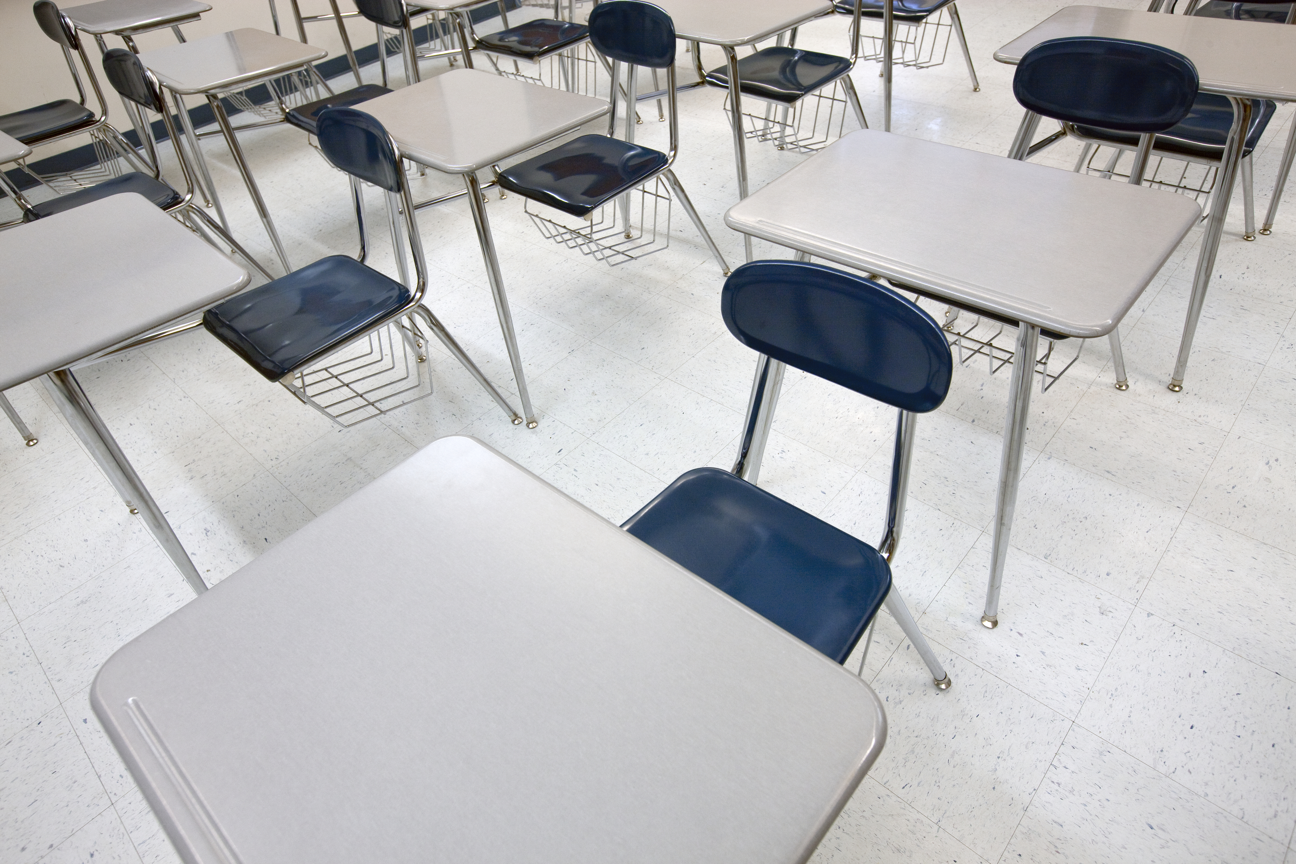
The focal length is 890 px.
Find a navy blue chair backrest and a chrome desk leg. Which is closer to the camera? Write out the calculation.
Navy blue chair backrest: at (840, 330), depth ≈ 128.3 cm
Chrome desk leg: at (1010, 461), depth ≈ 151.6 cm
Comparison: 128.3 < 151.6
Answer: navy blue chair backrest
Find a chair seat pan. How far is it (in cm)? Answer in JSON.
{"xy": [768, 556], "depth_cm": 134.6}
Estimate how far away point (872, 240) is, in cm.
147.8
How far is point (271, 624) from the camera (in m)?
1.004
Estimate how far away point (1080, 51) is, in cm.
186.9
